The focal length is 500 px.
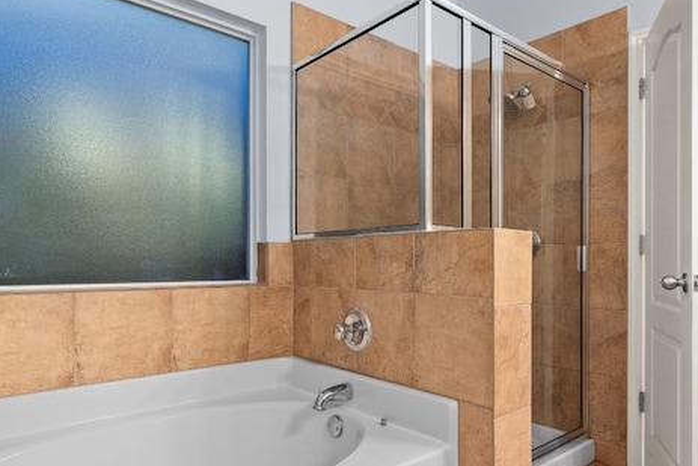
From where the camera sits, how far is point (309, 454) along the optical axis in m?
1.76

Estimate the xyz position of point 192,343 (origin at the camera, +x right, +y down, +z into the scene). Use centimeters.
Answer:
(-61, 44, 199)

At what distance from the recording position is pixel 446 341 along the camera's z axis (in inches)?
58.4

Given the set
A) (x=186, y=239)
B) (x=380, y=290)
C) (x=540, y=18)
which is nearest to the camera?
(x=380, y=290)

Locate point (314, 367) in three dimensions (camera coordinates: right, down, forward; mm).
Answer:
(-137, 548, 2021)

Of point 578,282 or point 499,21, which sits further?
point 499,21

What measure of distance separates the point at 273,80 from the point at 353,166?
542mm

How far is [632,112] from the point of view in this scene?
2163 millimetres

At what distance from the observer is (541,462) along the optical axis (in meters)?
1.99

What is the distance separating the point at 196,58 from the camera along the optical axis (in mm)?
2177

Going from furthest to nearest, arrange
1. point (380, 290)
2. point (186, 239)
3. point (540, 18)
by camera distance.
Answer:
point (540, 18) > point (186, 239) > point (380, 290)

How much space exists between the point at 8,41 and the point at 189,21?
0.65 m

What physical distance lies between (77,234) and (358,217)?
3.33ft

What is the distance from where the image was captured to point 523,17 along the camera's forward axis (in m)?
2.66

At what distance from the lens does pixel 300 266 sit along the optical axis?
221 centimetres

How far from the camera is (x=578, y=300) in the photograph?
2.31 m

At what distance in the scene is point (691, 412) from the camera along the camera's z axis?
151 cm

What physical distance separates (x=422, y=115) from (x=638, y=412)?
1.63 meters

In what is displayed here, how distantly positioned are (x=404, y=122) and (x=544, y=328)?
1.11 meters

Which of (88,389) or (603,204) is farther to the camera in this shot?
(603,204)

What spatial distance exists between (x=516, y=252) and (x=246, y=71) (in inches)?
59.3

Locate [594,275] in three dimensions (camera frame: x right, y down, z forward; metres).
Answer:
(1.17, 0.20, 2.28)
